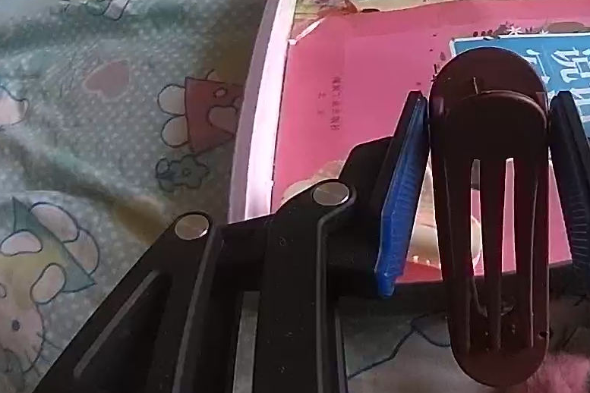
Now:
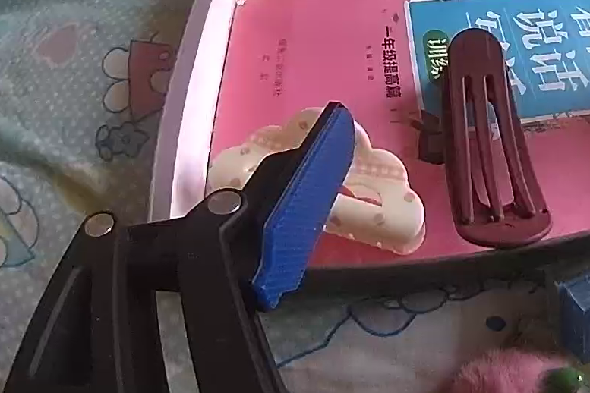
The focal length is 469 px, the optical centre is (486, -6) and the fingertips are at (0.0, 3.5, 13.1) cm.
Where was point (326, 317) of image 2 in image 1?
[393, 332]
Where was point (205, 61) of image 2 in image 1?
[266, 96]
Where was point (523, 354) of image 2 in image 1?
[572, 356]
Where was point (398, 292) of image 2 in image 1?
[456, 307]
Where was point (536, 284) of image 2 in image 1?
[580, 297]
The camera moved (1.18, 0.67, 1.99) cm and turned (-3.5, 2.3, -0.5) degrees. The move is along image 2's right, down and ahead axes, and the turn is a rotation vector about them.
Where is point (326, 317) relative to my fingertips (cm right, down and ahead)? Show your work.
In image 1: (393, 332)
Lens distortion: too large to triangulate
Depth ≈ 11.8 cm
Right of the camera ≈ -5.2 cm
Down from the camera ≈ 10.4 cm
From the fingertips = (right, down, depth) - fingertips = (-5.2, 10.4, 11.8) - (0.0, 3.5, 13.1) = (-5.2, 6.9, -1.3) cm
Between the fingers? no
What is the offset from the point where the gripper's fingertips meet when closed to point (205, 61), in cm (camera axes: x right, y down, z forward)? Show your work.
In image 1: (266, 96)
Lens distortion: too large to triangulate
Depth ≈ 17.7 cm
Right of the camera ≈ -12.3 cm
Down from the camera ≈ 3.0 cm
From the fingertips = (right, down, depth) - fingertips = (-12.3, 3.0, 17.7) - (0.0, 3.5, 13.1) = (-12.3, -0.5, 4.6) cm
Between the fingers? no
